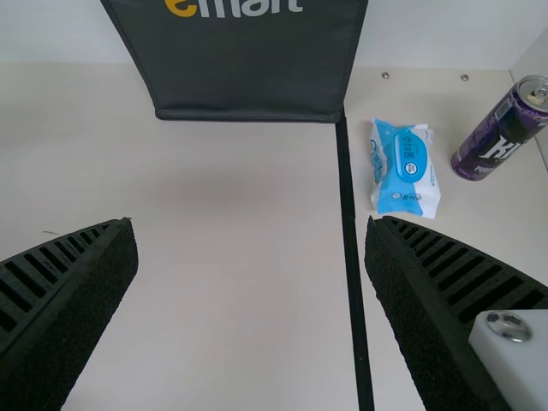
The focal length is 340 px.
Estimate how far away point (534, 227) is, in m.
0.467
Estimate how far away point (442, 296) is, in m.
0.076
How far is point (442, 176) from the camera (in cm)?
49.9
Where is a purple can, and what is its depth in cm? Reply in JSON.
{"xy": [503, 128], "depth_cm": 40.1}
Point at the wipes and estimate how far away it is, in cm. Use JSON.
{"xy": [407, 171], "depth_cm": 43.8}
